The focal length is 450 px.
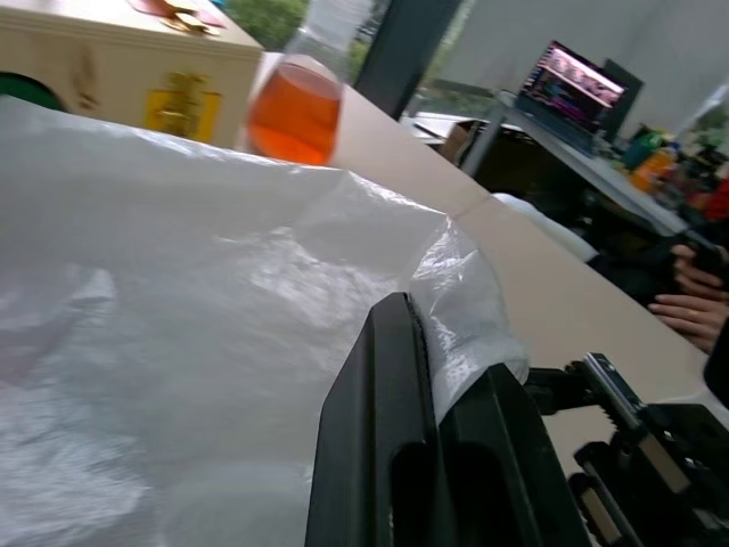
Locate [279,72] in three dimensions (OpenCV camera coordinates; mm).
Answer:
(-75, -183, 396)

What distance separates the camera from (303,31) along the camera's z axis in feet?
1.267

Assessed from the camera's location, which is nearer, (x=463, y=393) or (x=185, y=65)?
(x=463, y=393)

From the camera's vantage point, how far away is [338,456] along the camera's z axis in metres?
0.062

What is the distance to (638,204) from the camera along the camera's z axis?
117.6 centimetres

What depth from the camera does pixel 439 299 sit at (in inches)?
3.30

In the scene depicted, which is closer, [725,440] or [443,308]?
[443,308]

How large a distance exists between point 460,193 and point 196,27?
0.387 meters

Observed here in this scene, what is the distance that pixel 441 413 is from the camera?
6.5cm

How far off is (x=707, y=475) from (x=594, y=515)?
3.8 cm

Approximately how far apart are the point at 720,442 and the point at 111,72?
29.4 cm

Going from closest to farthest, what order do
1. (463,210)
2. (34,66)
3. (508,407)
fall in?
(508,407), (34,66), (463,210)

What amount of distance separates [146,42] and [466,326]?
0.235 m

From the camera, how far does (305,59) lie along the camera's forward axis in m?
0.391

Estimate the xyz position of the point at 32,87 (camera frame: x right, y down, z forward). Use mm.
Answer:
(-150, -87, 201)

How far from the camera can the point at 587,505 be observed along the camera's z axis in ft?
0.491

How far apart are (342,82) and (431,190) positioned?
0.573ft

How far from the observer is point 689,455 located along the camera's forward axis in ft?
0.424

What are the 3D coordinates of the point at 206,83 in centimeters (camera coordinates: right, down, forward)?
(-9.4, -11.6, 26.6)

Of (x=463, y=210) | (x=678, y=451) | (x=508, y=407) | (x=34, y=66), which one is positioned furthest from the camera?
(x=463, y=210)

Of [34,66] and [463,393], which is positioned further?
[34,66]

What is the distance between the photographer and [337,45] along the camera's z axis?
386 mm

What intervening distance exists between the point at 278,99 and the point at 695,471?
0.391m
